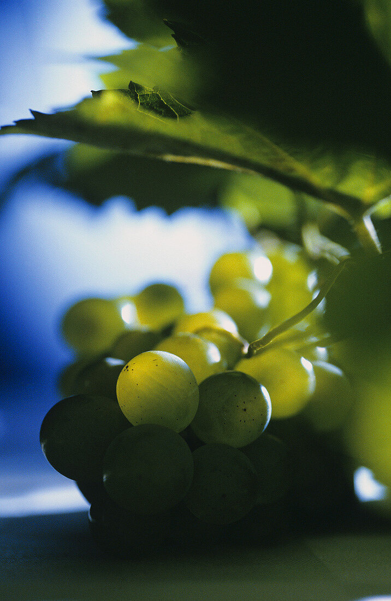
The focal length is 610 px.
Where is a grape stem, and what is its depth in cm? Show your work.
Pixel: (300, 314)
Opposite edges: (247, 356), (350, 260)
Span in pixels = √((350 − 247)² + (356 − 260)²) = 141 px
Actual span ≈ 3.2 cm
Depth = focal length × actual span / span in pixels = 610 × 3.2 / 141 = 13.8 cm
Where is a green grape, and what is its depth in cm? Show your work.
Pixel: (148, 469)
Opposite edges: (109, 494), (186, 444)
Span in pixels = √((186 − 109)² + (494 − 444)²) = 92 px
Actual span ≈ 1.9 cm
Depth = focal length × actual span / span in pixels = 610 × 1.9 / 92 = 12.6 cm
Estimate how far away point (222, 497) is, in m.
0.128
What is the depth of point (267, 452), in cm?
14.2
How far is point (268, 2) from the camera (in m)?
0.129
